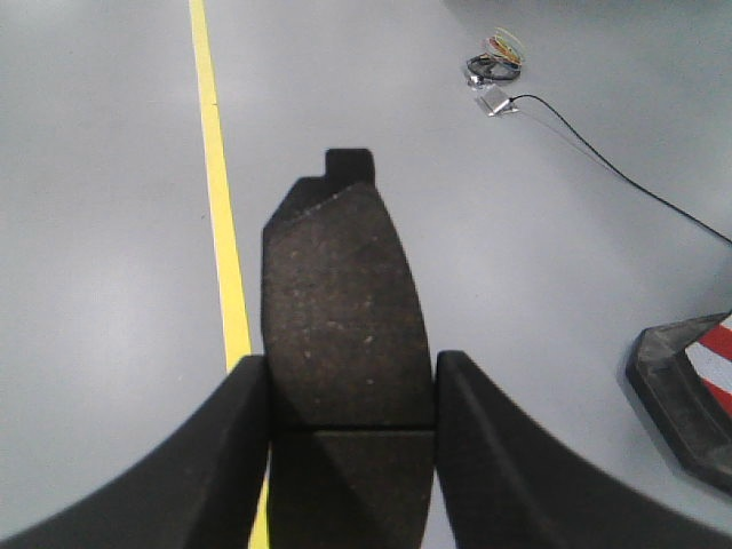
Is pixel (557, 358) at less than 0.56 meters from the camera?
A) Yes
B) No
B
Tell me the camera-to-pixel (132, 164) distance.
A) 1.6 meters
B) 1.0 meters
A
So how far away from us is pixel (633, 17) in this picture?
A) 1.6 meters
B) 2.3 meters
B
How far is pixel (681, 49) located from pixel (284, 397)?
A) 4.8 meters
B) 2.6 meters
B
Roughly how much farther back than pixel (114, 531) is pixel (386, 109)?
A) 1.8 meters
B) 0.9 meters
A
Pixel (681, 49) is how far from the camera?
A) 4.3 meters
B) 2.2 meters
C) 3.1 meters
B
